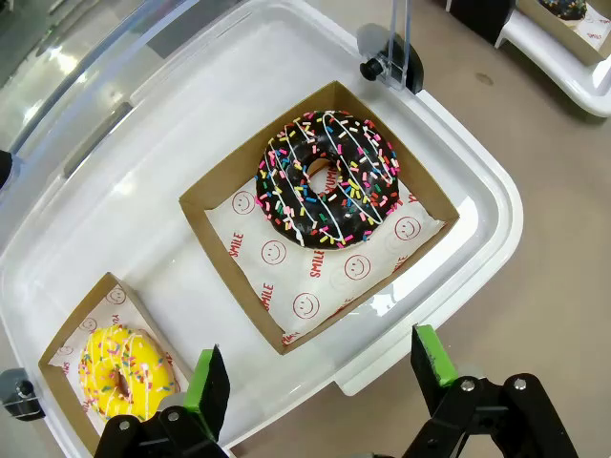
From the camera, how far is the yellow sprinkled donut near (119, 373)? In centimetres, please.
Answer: Close to 22.7 centimetres.
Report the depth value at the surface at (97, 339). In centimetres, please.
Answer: 22.9 centimetres from the camera.
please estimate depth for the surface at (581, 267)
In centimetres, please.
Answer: Somewhere near 21.3 centimetres.
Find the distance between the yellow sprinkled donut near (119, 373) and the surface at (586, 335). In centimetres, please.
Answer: Approximately 37.5 centimetres.
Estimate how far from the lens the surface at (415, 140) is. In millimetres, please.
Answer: Roughly 232 millimetres from the viewpoint.
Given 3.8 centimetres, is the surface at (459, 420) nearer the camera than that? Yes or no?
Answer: No
